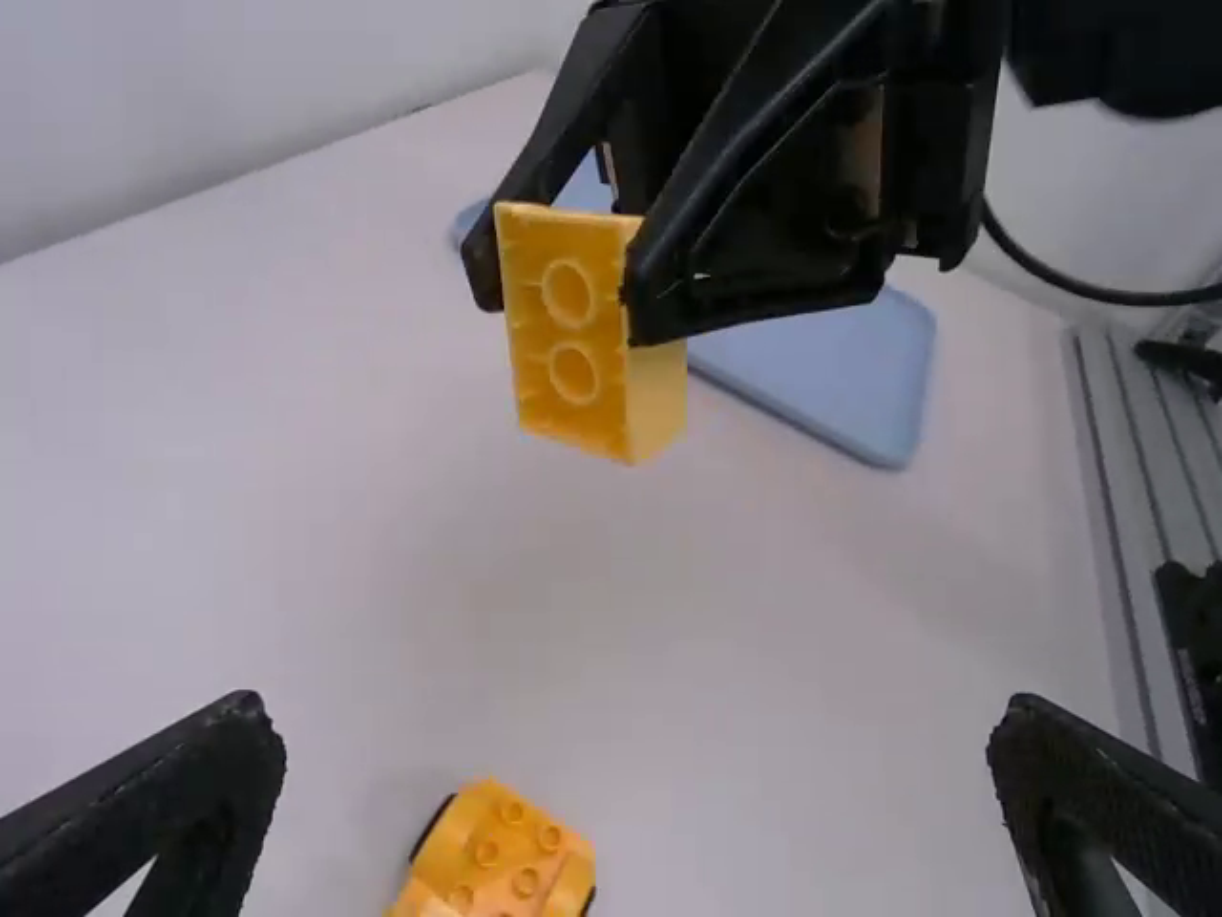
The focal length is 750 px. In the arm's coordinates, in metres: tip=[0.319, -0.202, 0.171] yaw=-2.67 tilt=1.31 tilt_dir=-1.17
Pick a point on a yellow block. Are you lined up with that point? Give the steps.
Yellow block: pixel (573, 348)
Going straight down, the gripper lands: below the image
Offset right in the image ~ -0.014 m
Offset up in the image ~ 0.065 m
Image right, in the arm's axes = (cos(yaw), sin(yaw)) = (cos(-2.67), sin(-2.67)) = (-0.891, -0.454)
Image up, in the arm's axes = (-sin(yaw), cos(yaw)) = (0.454, -0.891)
Move = offset right * image right + offset up * image up = -0.014 * (-0.891, -0.454) + 0.065 * (0.454, -0.891) = (0.042, -0.052) m
Goal = tip + move = (0.319, -0.202) + (0.042, -0.052) = (0.361, -0.254) m
Distance to move = sqrt(0.042**2 + (-0.052)**2) = 0.067 m
Lined up (within 0.02 m)? 0.067 >= 0.02, so no
